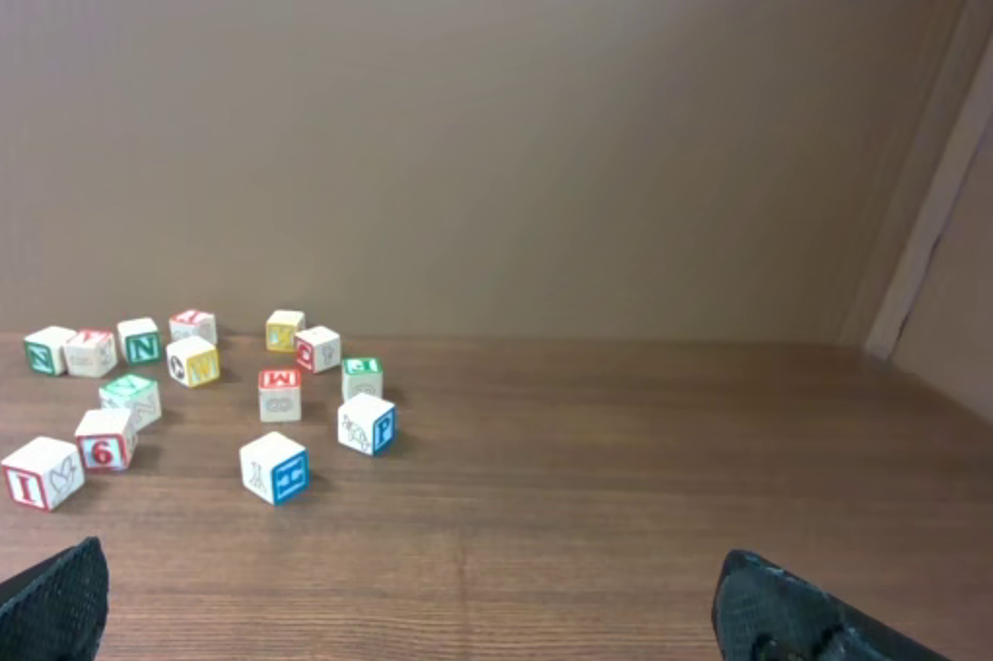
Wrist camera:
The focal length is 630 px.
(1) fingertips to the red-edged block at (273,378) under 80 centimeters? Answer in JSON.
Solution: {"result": true}
